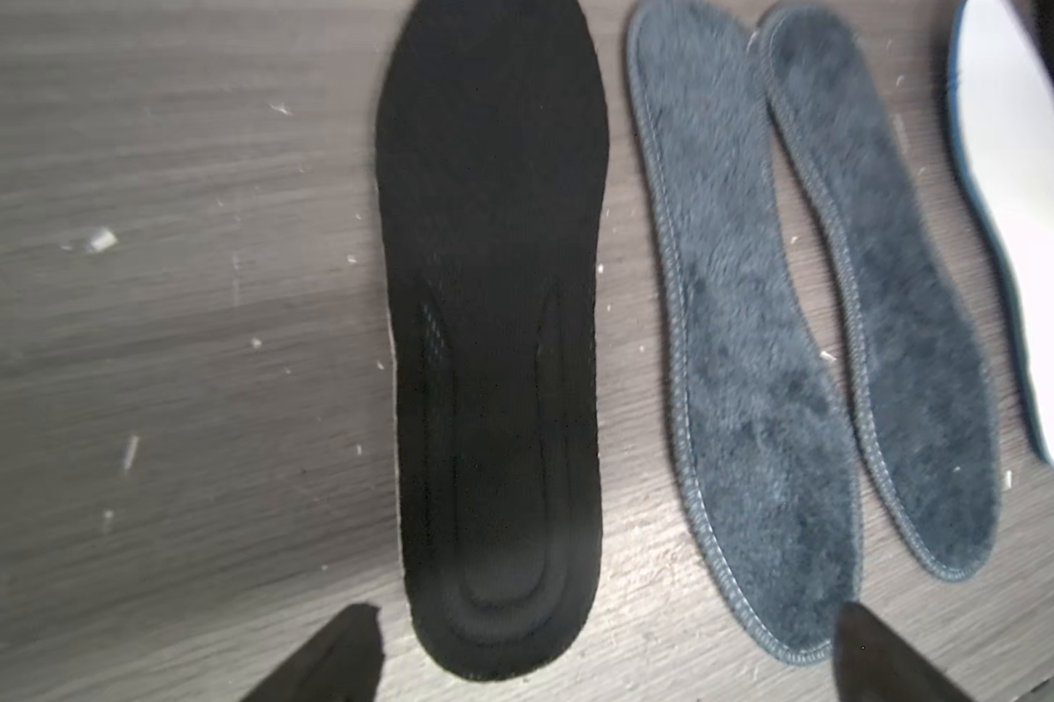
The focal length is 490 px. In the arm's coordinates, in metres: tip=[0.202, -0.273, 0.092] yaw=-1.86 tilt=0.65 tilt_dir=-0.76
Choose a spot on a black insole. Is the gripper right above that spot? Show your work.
Black insole: at (490, 114)
Spot straight below the gripper: (524, 545)
Error right in the image ~ -0.013 m
Error up in the image ~ 0.138 m
Image right, in the arm's axes = (cos(yaw), sin(yaw)) = (cos(-1.86), sin(-1.86)) = (-0.285, -0.958)
Image up, in the arm's axes = (-sin(yaw), cos(yaw)) = (0.958, -0.285)
Move = error right * image right + error up * image up = -0.013 * (-0.285, -0.958) + 0.138 * (0.958, -0.285) = (0.136, -0.027) m
Target = tip + move = (0.202, -0.273) + (0.136, -0.027) = (0.338, -0.300) m
Length of the move = sqrt(0.136**2 + (-0.027)**2) = 0.139 m
Lined up (within 0.02 m)? 0.139 >= 0.02, so no
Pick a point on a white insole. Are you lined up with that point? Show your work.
White insole: at (1004, 105)
Spot straight below the gripper: (524, 545)
Error right in the image ~ 0.238 m
Error up in the image ~ 0.182 m
Image right, in the arm's axes = (cos(yaw), sin(yaw)) = (cos(-1.86), sin(-1.86)) = (-0.285, -0.958)
Image up, in the arm's axes = (-sin(yaw), cos(yaw)) = (0.958, -0.285)
Move = error right * image right + error up * image up = 0.238 * (-0.285, -0.958) + 0.182 * (0.958, -0.285) = (0.107, -0.280) m
Target = tip + move = (0.202, -0.273) + (0.107, -0.280) = (0.309, -0.553) m
Length of the move = sqrt(0.107**2 + (-0.280)**2) = 0.300 m
Lined up (within 0.02 m)? 0.300 >= 0.02, so no
